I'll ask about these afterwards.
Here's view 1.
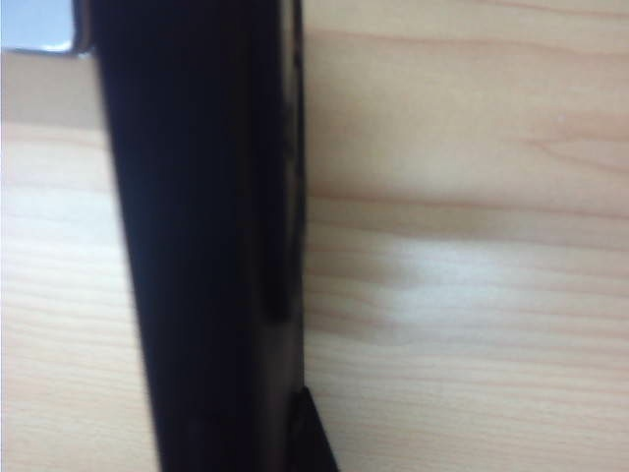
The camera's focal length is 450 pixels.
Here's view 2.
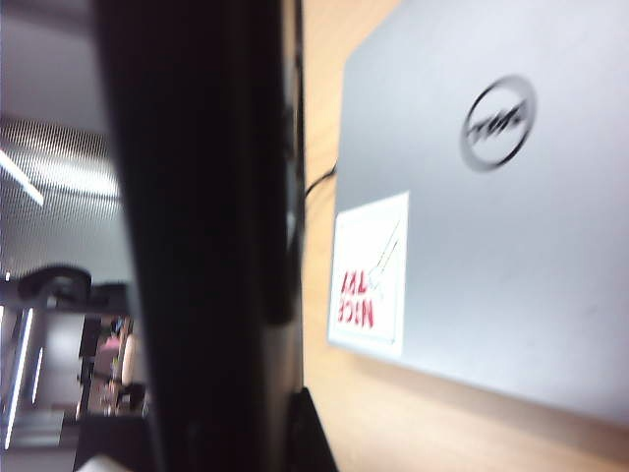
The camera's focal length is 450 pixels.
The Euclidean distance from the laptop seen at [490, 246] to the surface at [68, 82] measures 430 centimetres.
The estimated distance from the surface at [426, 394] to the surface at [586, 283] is 12 centimetres.
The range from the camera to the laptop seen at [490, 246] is 19 centimetres.
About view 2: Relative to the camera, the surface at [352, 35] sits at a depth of 41 centimetres.
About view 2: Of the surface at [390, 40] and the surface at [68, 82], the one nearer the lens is the surface at [390, 40].
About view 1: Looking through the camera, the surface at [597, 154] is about 11 centimetres away.
